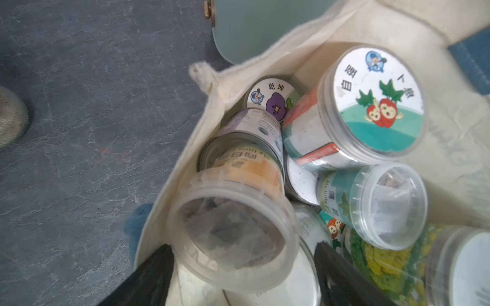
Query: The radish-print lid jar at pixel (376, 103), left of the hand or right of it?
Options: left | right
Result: right
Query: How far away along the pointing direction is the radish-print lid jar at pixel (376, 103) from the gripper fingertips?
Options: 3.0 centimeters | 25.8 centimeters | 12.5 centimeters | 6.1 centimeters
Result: 6.1 centimeters
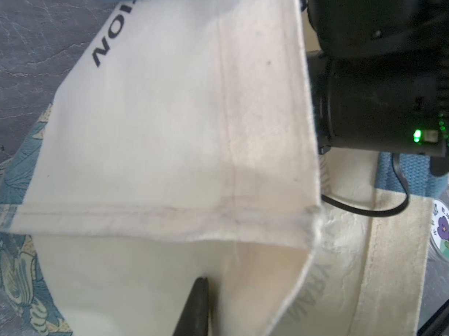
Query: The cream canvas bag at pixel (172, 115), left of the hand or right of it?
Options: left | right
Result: left
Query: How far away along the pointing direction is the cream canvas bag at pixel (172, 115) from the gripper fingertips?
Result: 2.0 centimeters.
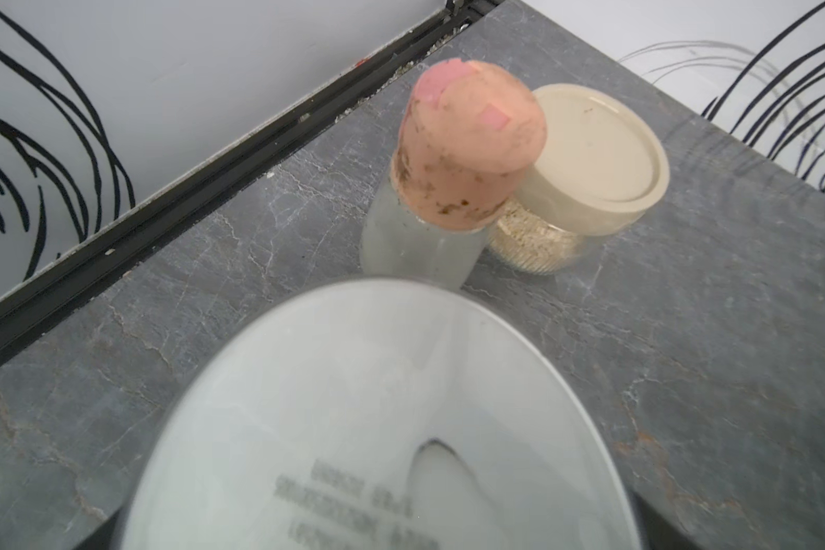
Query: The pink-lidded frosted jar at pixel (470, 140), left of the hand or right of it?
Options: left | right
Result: right
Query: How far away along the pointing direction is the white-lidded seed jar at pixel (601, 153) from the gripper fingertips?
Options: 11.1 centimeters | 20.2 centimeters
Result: 11.1 centimeters
